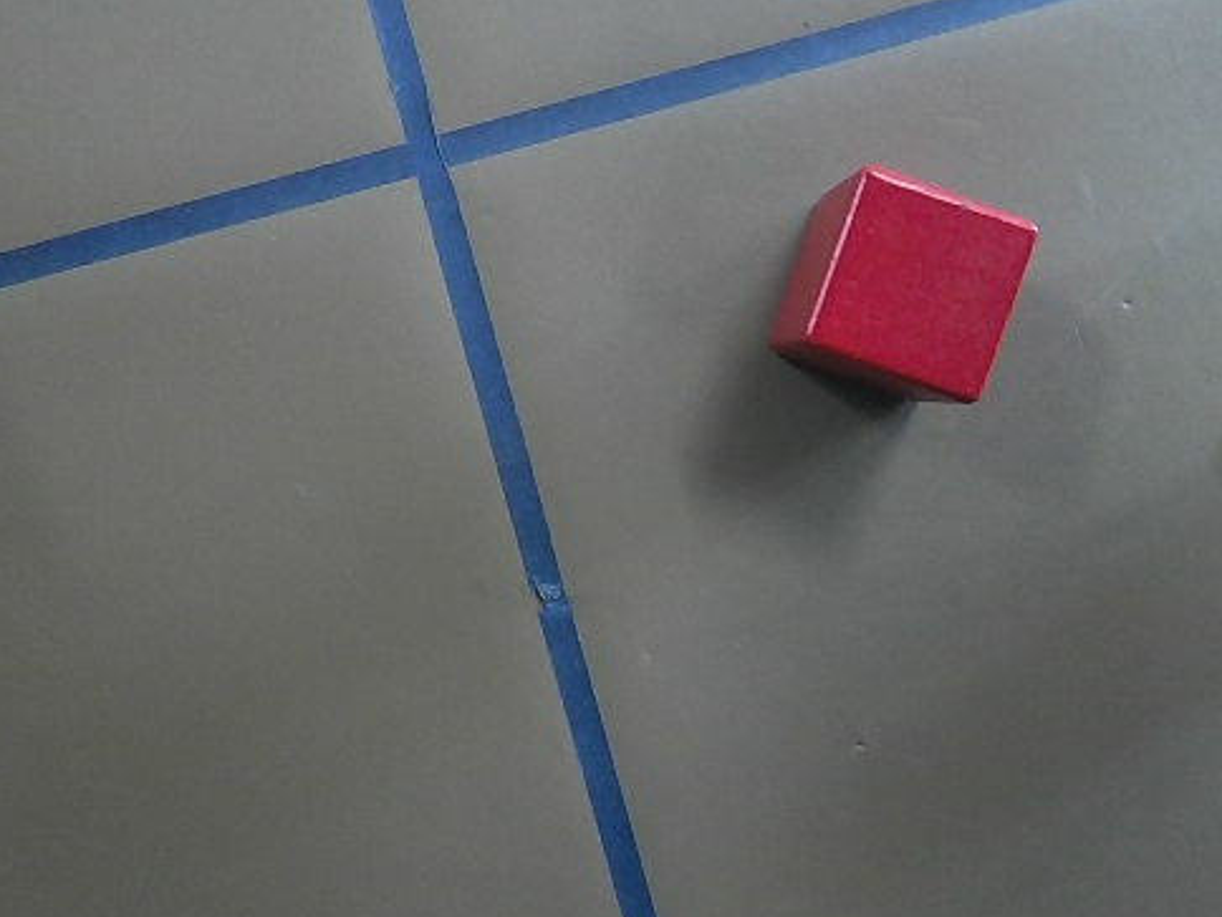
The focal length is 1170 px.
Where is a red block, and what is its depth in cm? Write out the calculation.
Pixel: (907, 276)
Edge pixels: (802, 250), (1005, 321)
Apparent size = √((1005 − 802)² + (321 − 250)²) = 215 px
Physical size ≈ 5.7 cm
Depth = focal length × physical size / apparent size = 1170 × 5.7 / 215 = 31.0 cm
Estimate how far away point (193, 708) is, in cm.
34.1
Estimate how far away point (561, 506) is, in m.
0.344
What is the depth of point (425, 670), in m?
0.344
